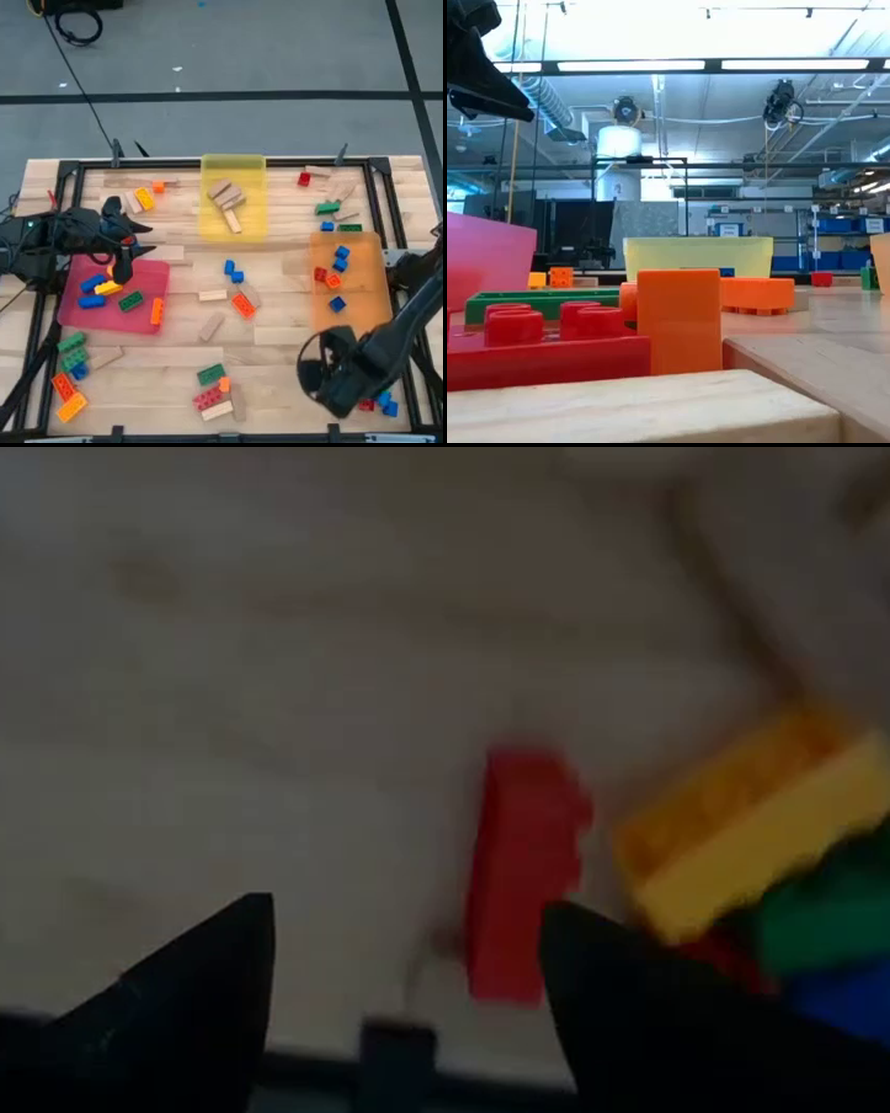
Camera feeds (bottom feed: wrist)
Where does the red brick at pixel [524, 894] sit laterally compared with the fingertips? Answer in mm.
Approximately 34 mm right.

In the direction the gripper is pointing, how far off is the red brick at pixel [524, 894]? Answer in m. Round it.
I'd say 0.06 m.

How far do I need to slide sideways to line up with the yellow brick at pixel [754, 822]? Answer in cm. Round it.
9 cm right.

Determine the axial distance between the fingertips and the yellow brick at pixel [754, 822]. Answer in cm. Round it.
Looks like 5 cm.

